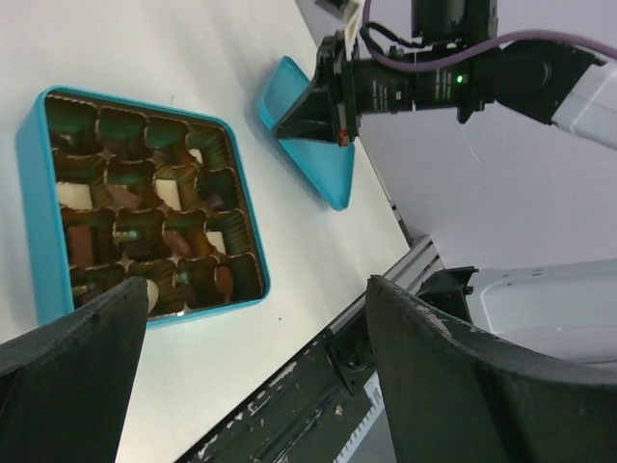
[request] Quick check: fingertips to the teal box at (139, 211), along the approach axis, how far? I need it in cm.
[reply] Approximately 14.4 cm.
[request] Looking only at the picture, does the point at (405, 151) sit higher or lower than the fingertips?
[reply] In the picture, the point at (405, 151) appears higher than the fingertips.
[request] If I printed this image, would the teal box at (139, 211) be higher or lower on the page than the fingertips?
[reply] The teal box at (139, 211) is higher in the image.
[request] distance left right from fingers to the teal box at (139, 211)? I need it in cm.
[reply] 9.4 cm left, approximately.
